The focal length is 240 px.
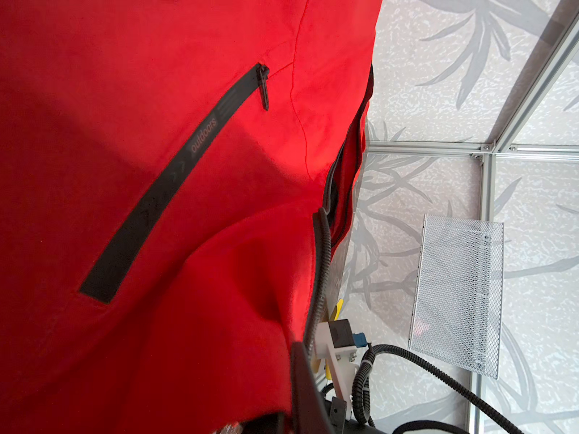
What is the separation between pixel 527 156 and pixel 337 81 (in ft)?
2.686

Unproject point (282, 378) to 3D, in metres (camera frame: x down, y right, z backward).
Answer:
(0.045, -0.002, -0.073)

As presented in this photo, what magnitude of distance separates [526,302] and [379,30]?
0.748 metres

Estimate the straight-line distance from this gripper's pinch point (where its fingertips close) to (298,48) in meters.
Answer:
0.204

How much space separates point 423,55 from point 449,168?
377 millimetres

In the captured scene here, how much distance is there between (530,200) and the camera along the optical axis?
714 mm

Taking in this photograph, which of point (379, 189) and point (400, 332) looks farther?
point (379, 189)

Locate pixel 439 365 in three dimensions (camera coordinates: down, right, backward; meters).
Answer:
(0.373, 0.405, -0.659)

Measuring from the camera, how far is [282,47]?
0.596 ft

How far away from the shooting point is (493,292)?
648mm

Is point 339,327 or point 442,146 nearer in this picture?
point 339,327

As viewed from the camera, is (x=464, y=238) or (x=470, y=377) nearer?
(x=470, y=377)

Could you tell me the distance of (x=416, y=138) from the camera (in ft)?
2.777

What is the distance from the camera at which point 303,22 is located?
7.18 inches

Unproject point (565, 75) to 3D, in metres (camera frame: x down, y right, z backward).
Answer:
(-0.293, 0.610, -0.540)

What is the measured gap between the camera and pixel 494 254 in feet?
2.199

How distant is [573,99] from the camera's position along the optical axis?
1.906 ft

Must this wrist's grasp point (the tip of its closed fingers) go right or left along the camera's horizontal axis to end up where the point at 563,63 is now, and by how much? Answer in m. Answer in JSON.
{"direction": "right", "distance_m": 0.548}

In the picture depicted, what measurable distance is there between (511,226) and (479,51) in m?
0.465

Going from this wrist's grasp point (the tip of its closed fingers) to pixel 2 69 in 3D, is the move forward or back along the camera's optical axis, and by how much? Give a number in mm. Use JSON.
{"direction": "back", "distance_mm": 23}

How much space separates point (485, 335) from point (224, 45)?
0.817m

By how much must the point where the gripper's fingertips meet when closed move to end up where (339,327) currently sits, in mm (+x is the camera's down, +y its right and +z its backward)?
(72, 60, -197)

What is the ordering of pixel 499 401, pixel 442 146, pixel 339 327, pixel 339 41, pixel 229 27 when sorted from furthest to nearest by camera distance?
pixel 442 146, pixel 499 401, pixel 339 327, pixel 339 41, pixel 229 27

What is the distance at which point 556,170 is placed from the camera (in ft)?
2.340

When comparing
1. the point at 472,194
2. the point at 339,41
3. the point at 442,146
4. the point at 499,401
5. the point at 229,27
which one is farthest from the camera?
the point at 442,146

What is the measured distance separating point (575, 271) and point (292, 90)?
0.879 metres

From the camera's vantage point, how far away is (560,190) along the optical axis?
2.285ft
